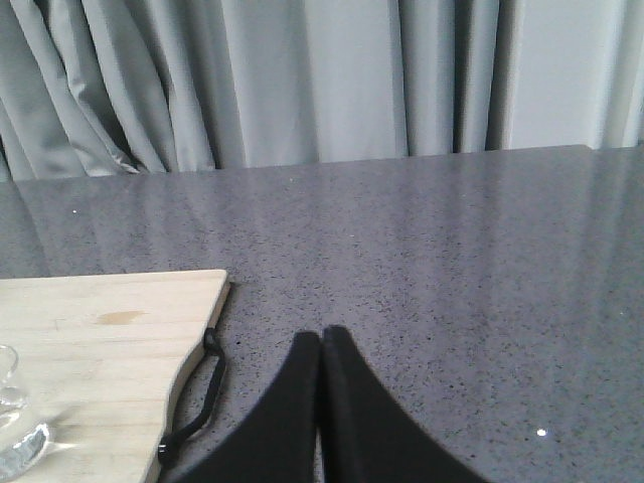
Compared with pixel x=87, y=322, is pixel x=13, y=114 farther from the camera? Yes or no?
yes
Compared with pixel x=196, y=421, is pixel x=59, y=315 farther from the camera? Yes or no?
yes
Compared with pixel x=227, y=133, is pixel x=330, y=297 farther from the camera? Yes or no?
no
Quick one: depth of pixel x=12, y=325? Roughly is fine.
40 cm
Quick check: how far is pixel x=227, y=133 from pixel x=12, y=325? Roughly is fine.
42 cm
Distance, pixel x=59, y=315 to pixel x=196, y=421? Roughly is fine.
18 cm
